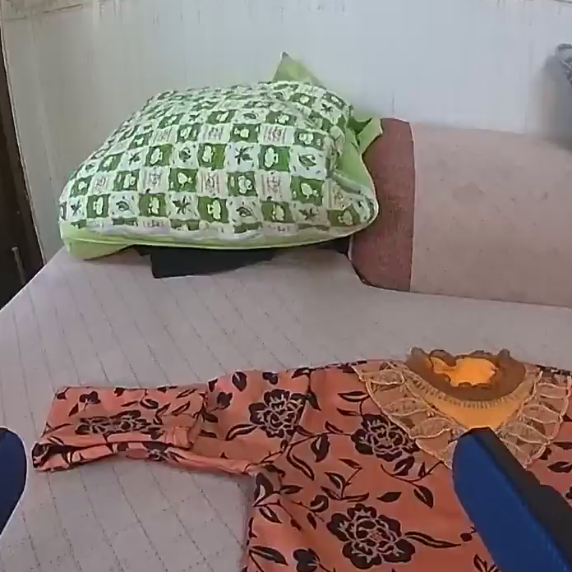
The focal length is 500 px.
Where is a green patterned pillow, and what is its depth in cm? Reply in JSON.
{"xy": [244, 164], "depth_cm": 69.6}
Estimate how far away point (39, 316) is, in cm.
74.2
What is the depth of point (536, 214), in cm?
72.4
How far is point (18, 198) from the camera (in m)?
1.206
